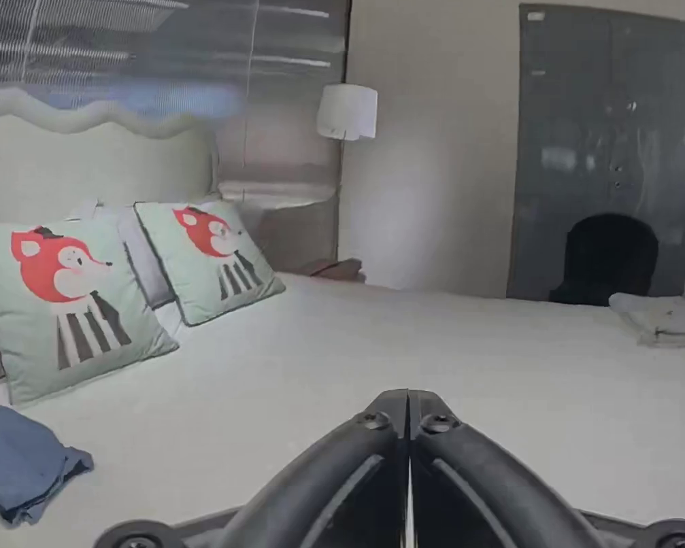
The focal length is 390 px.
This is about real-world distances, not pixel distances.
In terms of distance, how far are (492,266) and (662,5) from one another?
2533mm

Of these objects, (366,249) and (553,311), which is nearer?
(553,311)

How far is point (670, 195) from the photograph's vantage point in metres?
2.06

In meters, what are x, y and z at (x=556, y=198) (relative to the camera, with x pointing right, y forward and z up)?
(1.532, 2.444, 0.529)

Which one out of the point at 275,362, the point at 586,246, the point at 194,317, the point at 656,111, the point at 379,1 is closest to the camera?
the point at 275,362

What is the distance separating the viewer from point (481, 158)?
2591 mm

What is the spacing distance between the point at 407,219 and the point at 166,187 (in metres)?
1.92

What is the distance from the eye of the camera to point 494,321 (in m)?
1.06

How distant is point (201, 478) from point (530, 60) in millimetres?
2992

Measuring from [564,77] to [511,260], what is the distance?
4.734 ft

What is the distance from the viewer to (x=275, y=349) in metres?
0.91

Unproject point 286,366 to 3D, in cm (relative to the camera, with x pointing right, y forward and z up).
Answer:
(-12.4, 83.0, -20.1)

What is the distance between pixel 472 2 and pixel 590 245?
2087 mm

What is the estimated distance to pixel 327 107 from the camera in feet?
7.11

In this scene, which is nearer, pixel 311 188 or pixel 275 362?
pixel 275 362

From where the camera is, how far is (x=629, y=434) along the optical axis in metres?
0.49

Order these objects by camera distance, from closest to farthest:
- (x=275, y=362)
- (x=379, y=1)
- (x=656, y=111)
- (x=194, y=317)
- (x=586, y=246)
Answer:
(x=275, y=362)
(x=194, y=317)
(x=586, y=246)
(x=656, y=111)
(x=379, y=1)

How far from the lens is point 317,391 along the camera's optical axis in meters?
0.73

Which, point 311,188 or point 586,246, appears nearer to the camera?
point 586,246

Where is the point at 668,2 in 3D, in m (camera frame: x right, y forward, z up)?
(2.377, 1.657, 2.031)

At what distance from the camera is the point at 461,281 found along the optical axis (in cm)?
285.3

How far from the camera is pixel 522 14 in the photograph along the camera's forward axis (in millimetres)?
2202

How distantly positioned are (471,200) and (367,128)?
3.261 ft
